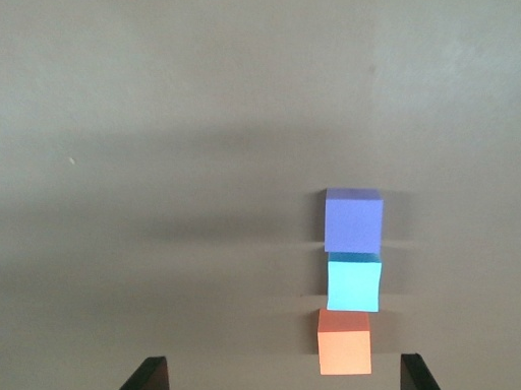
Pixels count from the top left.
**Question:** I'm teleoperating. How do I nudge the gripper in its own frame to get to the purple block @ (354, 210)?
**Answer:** Right: 5.9 cm, then up: 3.8 cm, then forward: 25.6 cm.

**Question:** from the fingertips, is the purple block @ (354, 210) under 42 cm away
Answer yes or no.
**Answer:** Yes.

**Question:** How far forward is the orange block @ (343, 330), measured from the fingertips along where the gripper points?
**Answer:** Approx. 29.3 cm.

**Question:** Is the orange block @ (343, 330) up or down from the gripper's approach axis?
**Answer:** Down.

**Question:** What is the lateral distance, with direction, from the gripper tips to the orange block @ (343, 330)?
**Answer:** Right: 5.2 cm.

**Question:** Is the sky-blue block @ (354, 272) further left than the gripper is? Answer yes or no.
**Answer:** No.

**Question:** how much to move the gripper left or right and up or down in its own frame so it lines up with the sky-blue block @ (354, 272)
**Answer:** Right: 6.2 cm, then down: 3.3 cm.

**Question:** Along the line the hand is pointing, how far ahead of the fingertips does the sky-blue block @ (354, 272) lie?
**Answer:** Approx. 27.2 cm.

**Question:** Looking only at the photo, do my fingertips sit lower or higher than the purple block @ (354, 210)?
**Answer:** Lower.

